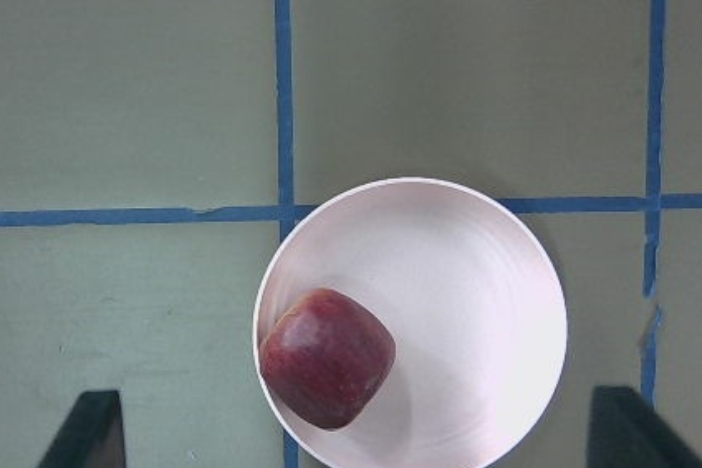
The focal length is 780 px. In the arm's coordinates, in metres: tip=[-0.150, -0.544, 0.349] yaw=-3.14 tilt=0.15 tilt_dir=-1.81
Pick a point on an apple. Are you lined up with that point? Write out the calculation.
Apple: at (326, 358)
Going straight down, the gripper lands at: (310, 249)
Gap right in the image ≈ 0.007 m
Gap up in the image ≈ -0.055 m
Image right, in the arm's axes = (cos(yaw), sin(yaw)) = (cos(-3.14), sin(-3.14)) = (-1.000, -0.002)
Image up, in the arm's axes = (-sin(yaw), cos(yaw)) = (0.002, -1.000)
Move = gap right × image right + gap up × image up = 0.007 × (-1.000, -0.002) + (-0.055) × (0.002, -1.000) = (-0.007, 0.055) m
Goal = tip + move = (-0.150, -0.544) + (-0.007, 0.055) = (-0.157, -0.489) m
Distance to move = √((-0.007)² + 0.055²) = 0.055 m
Lined up (within 0.02 m)? 0.055 ≥ 0.02, so no
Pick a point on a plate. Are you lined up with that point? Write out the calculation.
Plate: at (467, 308)
Going straight down, the gripper lands at: (310, 249)
Gap right in the image ≈ 0.102 m
Gap up in the image ≈ -0.041 m
Image right, in the arm's axes = (cos(yaw), sin(yaw)) = (cos(-3.14), sin(-3.14)) = (-1.000, -0.002)
Image up, in the arm's axes = (-sin(yaw), cos(yaw)) = (0.002, -1.000)
Move = gap right × image right + gap up × image up = 0.102 × (-1.000, -0.002) + (-0.041) × (0.002, -1.000) = (-0.102, 0.041) m
Goal = tip + move = (-0.150, -0.544) + (-0.102, 0.041) = (-0.252, -0.503) m
Distance to move = √((-0.102)² + 0.041²) = 0.110 m
Lined up (within 0.02 m)? 0.110 ≥ 0.02, so no
